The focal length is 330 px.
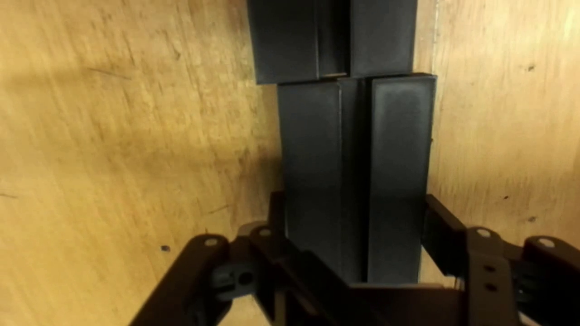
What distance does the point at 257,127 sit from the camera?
0.153 meters

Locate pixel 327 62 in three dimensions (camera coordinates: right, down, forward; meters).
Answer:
(0.014, -0.041, 0.131)

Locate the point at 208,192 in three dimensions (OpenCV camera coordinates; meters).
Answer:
(-0.041, 0.014, 0.165)

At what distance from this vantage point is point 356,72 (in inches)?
5.09

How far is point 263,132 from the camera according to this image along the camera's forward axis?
0.155m

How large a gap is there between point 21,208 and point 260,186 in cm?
11.8

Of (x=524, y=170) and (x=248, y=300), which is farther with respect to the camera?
(x=248, y=300)

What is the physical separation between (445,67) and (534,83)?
1.71 inches

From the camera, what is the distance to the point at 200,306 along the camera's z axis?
0.091 meters

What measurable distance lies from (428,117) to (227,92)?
8.5 centimetres

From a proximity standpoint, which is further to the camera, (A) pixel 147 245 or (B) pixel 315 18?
(A) pixel 147 245

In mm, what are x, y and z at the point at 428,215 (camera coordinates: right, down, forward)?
(61, 23, 149)

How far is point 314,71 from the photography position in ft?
0.413

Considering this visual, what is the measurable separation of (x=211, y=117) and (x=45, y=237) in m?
0.109

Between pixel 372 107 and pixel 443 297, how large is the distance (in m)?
0.072

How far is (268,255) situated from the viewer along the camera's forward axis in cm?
10.6

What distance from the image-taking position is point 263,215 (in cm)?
17.2

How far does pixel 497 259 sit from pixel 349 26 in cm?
9.2

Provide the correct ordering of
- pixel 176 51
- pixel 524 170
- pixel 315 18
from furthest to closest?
pixel 524 170 → pixel 176 51 → pixel 315 18

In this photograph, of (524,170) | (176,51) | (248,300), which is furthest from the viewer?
(248,300)

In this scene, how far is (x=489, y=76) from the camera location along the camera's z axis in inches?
5.91

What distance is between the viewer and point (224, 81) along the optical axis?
0.145m

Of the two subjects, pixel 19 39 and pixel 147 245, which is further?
pixel 147 245
